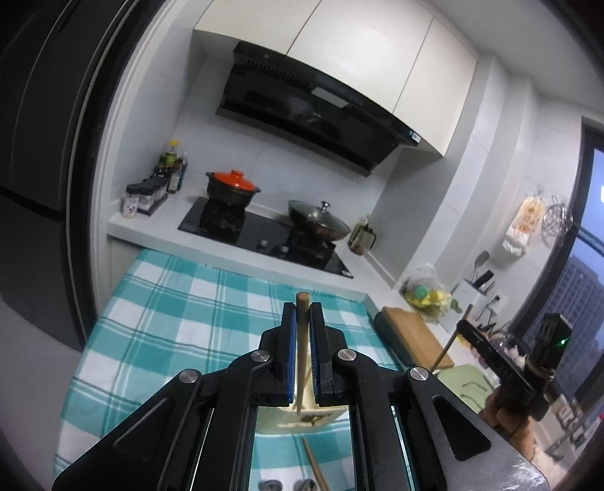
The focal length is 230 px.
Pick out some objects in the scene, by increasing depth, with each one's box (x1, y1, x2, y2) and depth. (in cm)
- seasoning jar: [122, 184, 140, 218], 62.0 cm
- seasoning jar: [138, 183, 155, 212], 68.5 cm
- seasoning jar: [149, 178, 163, 203], 75.8 cm
- wooden cutting board: [383, 307, 454, 368], 76.8 cm
- black range hood: [217, 42, 421, 176], 85.4 cm
- black pot with orange lid: [206, 170, 260, 208], 86.4 cm
- black gas stove: [179, 197, 353, 278], 87.9 cm

